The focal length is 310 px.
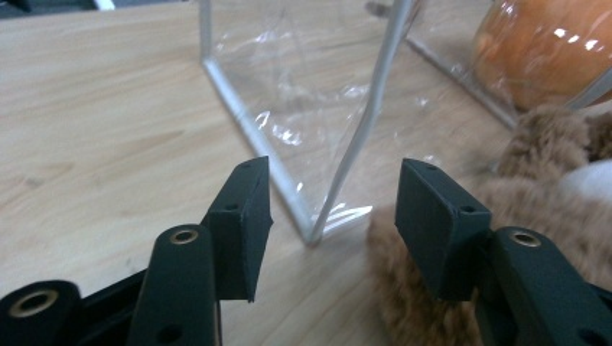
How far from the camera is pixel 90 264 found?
6.50 inches

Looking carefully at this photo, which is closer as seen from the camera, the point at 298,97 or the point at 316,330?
the point at 316,330

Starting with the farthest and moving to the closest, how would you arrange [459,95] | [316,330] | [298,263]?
[459,95] → [298,263] → [316,330]

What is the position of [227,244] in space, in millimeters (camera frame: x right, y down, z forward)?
(-19, 17, 75)

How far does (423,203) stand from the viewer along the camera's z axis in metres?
0.09

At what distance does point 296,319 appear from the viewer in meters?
0.17

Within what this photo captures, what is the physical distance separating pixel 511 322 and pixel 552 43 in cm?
30.6

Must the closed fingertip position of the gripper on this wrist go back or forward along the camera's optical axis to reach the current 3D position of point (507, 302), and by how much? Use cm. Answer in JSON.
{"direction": "back", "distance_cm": 5.1}

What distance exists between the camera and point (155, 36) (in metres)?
0.30

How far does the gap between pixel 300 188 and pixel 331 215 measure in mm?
28

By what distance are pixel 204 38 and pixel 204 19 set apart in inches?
0.62

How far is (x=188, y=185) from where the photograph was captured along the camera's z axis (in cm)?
20.5

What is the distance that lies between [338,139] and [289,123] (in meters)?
0.04

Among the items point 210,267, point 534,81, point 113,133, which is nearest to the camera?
point 210,267

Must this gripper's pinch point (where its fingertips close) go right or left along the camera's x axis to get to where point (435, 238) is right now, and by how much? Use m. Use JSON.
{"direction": "right", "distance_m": 0.023}

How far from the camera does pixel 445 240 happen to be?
7.5cm

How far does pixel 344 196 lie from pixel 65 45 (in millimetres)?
277

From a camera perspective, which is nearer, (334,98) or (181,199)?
(181,199)

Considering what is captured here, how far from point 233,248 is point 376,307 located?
0.13 m

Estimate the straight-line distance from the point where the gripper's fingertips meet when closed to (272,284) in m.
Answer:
0.09

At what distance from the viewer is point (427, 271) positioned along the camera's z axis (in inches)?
3.30

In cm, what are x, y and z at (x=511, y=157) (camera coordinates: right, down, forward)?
(14.4, -1.1, 21.8)

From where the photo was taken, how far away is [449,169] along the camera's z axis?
0.25 meters

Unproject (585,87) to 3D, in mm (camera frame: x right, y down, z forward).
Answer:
(242, -75, 270)

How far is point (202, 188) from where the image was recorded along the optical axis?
0.673 ft

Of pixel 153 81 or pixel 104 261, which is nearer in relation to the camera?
pixel 104 261

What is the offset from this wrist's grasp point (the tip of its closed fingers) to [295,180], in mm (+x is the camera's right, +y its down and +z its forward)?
(-17, -2, 107)
